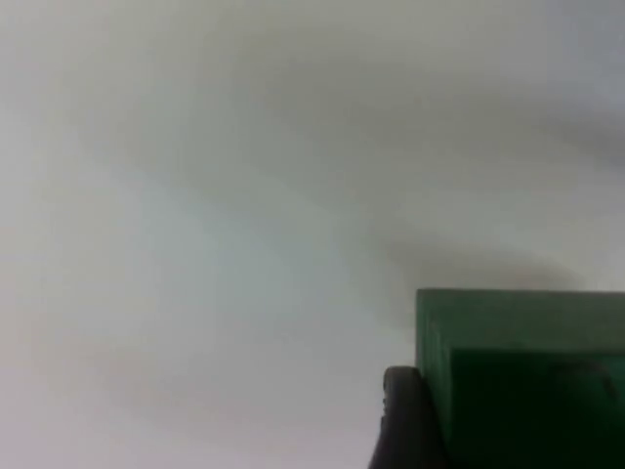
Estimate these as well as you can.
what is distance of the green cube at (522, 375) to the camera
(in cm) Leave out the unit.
9.1
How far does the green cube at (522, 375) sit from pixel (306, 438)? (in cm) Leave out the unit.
11.5
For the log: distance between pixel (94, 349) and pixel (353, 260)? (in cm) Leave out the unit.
9.8
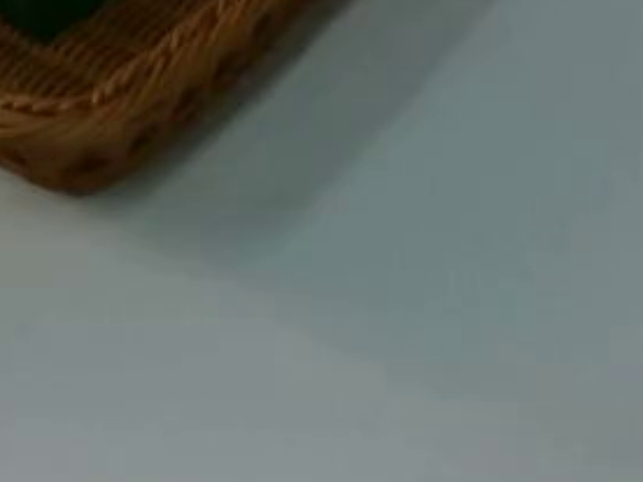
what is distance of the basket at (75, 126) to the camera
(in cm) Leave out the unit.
44.6
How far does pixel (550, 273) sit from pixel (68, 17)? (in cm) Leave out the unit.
21.0
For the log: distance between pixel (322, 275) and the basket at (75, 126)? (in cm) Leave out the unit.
10.2
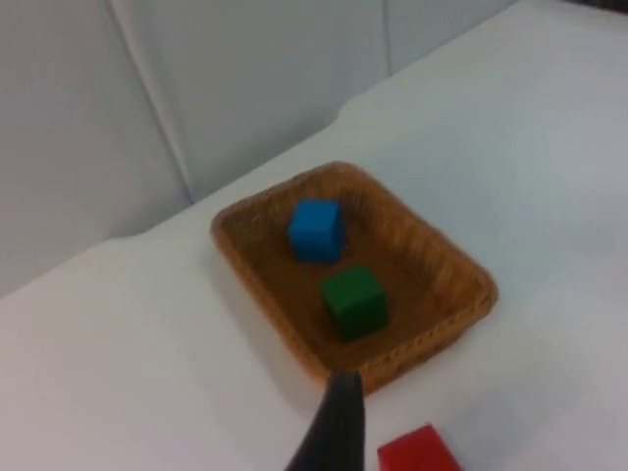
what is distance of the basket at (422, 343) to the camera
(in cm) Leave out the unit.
51.6
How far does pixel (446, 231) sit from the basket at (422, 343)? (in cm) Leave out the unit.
22.4
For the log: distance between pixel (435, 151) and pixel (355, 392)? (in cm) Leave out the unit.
75.1
